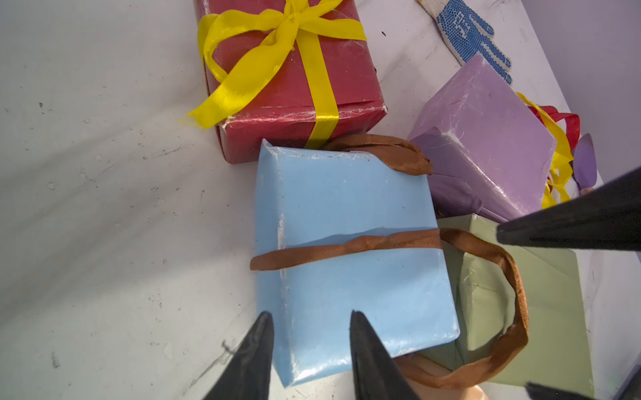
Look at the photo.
Along the tool axis, the lilac box at x=485, y=138 sits beyond the tool tip by 16.0 cm.
Along the tool axis, the brown ribbon at x=347, y=246 sits beyond the tool tip by 5.2 cm.
Along the tool axis, the dark red box at x=287, y=86 sits beyond the tool tip by 11.5 cm.
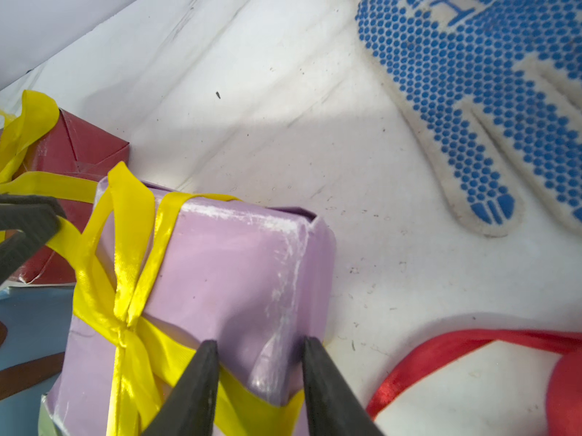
Along the tool axis, the tied yellow ribbon bow at x=124, y=301 sits beyond the tool tip by 2.1 cm.
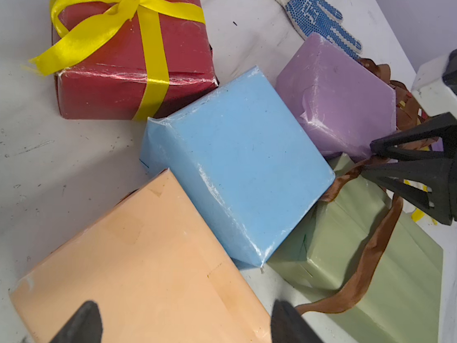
Along the tool axis, the peach orange box at x=144, y=292 sits beyond the tool tip by 6.5 cm.
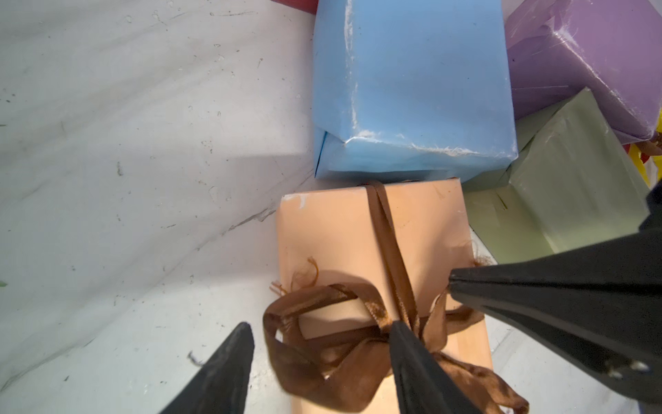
Along the tool axis, the olive green box at x=573, y=179 sits beyond the tool tip by 11.4 cm.
